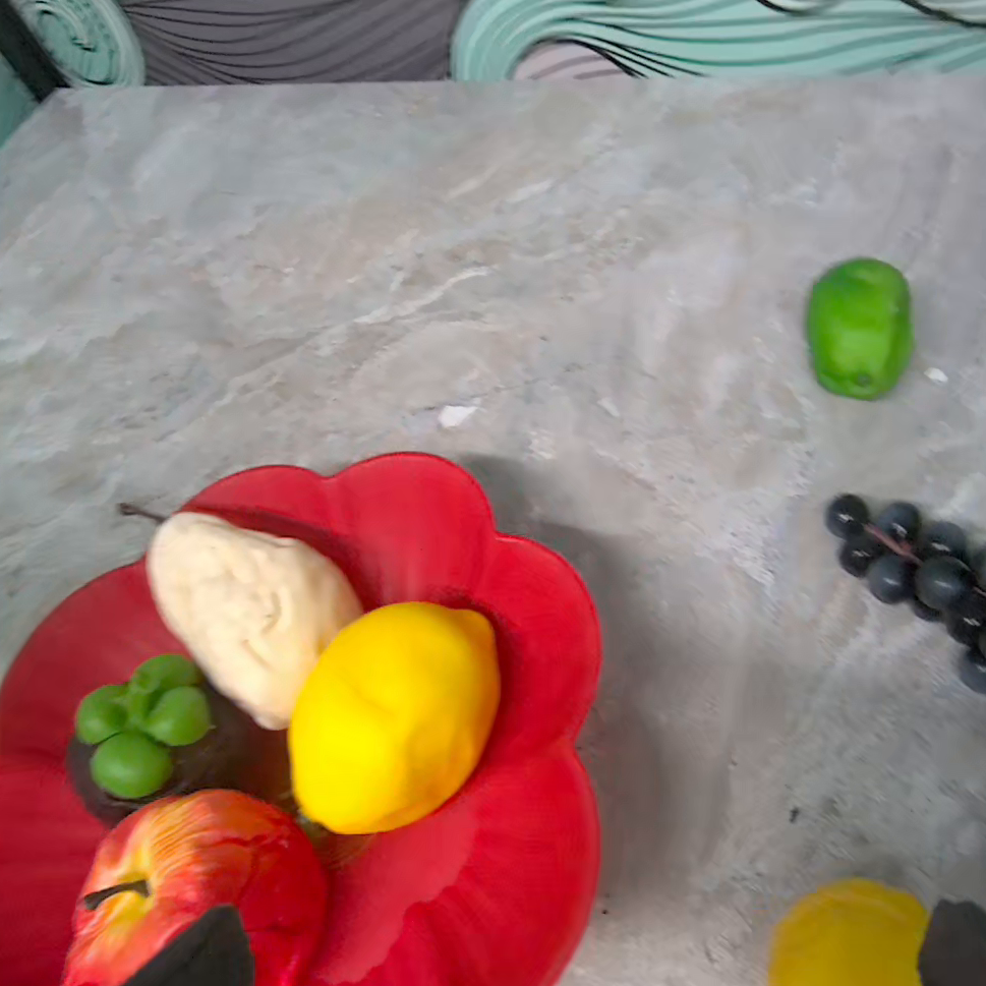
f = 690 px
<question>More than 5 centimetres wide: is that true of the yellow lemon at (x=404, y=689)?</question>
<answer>yep</answer>
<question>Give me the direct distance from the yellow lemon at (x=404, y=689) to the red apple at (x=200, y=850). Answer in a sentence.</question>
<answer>The yellow lemon at (x=404, y=689) and the red apple at (x=200, y=850) are 7.5 centimetres apart.</answer>
